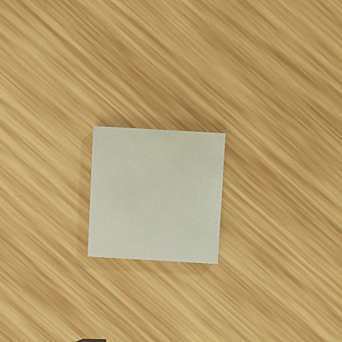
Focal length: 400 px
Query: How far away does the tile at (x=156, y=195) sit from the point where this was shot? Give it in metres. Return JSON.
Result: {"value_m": 0.179}
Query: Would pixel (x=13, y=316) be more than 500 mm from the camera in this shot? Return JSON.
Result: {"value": false}
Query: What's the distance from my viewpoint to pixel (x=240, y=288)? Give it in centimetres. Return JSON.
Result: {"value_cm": 18.5}
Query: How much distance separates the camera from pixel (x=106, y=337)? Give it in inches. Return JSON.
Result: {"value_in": 7.4}
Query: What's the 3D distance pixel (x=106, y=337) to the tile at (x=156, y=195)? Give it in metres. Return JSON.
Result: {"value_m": 0.073}
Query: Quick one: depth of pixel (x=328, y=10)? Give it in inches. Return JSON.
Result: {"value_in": 7.0}
